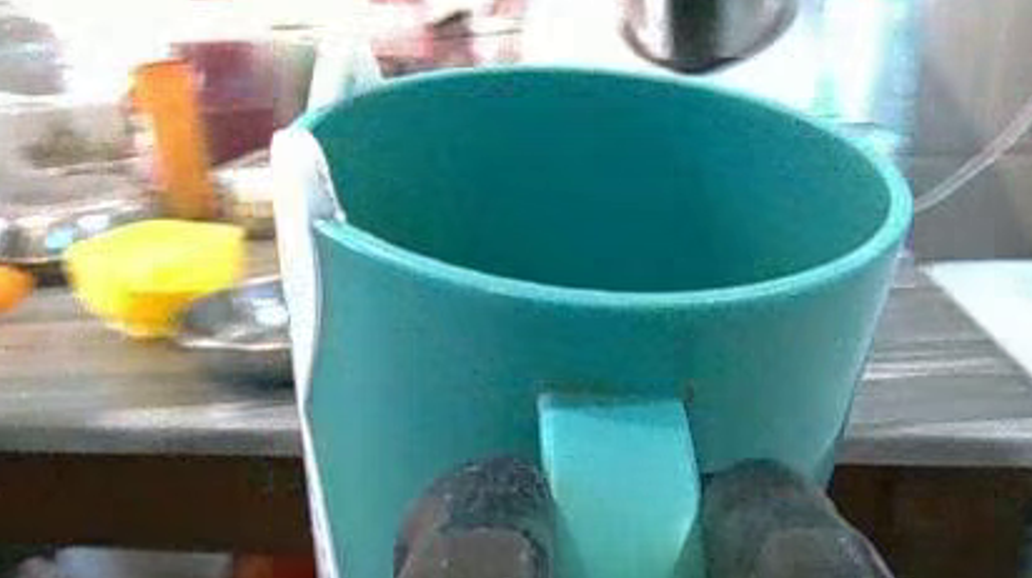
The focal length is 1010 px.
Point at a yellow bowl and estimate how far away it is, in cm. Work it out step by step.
Location: (139, 276)
Edges: (71, 278), (239, 278)
Apparent size = 239 - 71 = 168 px
True size ≈ 10.0 cm
Distance = focal length * true size / apparent size = 1010 * 10.0 / 168 = 60.1 cm
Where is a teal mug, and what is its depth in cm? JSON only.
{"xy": [655, 251], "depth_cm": 16.1}
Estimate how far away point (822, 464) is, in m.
0.12
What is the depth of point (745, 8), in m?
0.82
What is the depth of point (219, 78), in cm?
98.4
